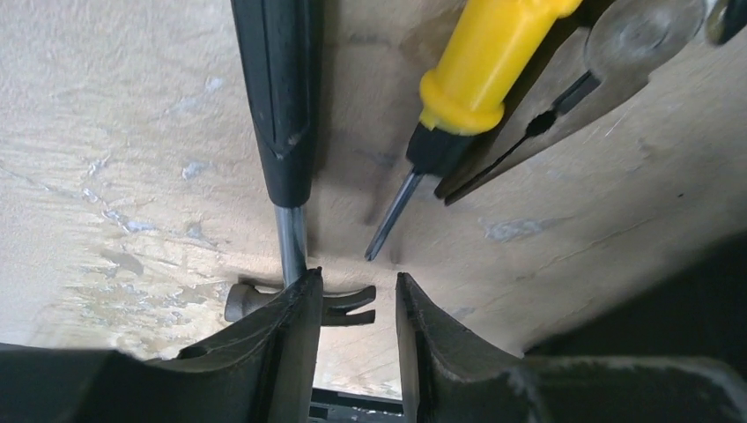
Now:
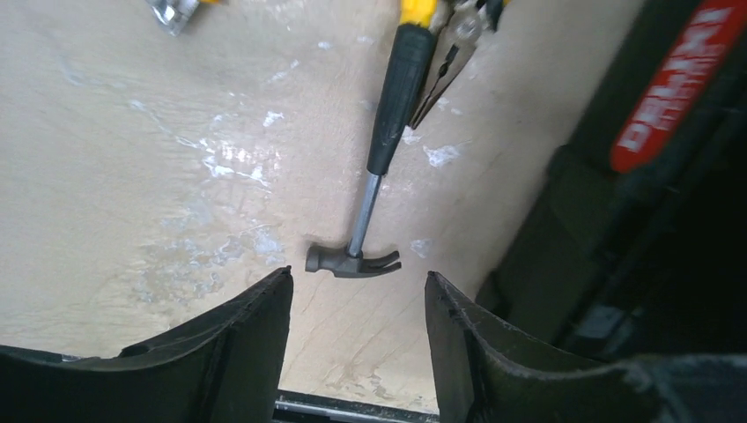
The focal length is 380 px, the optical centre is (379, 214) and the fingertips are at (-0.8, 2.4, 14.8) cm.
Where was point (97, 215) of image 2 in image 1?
out of view
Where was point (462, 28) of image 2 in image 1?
[634, 35]
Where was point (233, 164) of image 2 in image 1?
[155, 221]
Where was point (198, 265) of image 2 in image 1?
[151, 305]
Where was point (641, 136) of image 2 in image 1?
out of view
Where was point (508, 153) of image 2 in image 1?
[636, 233]
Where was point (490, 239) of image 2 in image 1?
[561, 312]
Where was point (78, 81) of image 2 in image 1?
out of view
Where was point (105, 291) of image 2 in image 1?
[48, 314]
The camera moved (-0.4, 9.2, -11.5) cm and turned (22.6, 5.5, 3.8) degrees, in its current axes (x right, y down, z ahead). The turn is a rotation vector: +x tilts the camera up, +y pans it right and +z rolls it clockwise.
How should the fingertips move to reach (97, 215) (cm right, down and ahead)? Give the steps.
Match in image 1: out of view, so can't triangulate
Estimated depth ≈ 24.5 cm
Right of the camera ≈ -18.5 cm
Down from the camera ≈ 0.0 cm
From the fingertips = (right, down, depth) − fingertips = (-18.5, 0.0, 24.5) − (-0.8, 2.4, 14.8) = (-17.7, -2.4, 9.7) cm
Between the fingers? no
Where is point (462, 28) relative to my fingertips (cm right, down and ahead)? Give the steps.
Match in image 1: (634, 35)
Lens distortion: small
With the camera's turn undone = (634, 35) rotated by (-22.6, -5.5, -3.8) degrees = (557, 189)
Shift in y = 189 − 28 = 161 px
Pixels from centre = 189 − 214 = -25 px
Depth = (focal length × move down − pixels from centre × move ahead) / shift = (380 × 9.2 − (-25) × (-11.5)) / 161 = (3496 − 287.5) / 161 = 3208.5 / 161 = 19.9 cm
Right of the camera = (x − centre x) × depth / focal length = (462 − 379) × 19.9 / 380 = 4.3 cm
Down from the camera = (y − centre y) × depth / focal length = (28 − 214) × 19.9 / 380 = -9.7 cm
From the fingertips = (right, down, depth) − fingertips = (4.3, -9.7, 19.9) − (-0.8, 2.4, 14.8) = (5.1, -12.1, 5.1) cm
Between the fingers? no
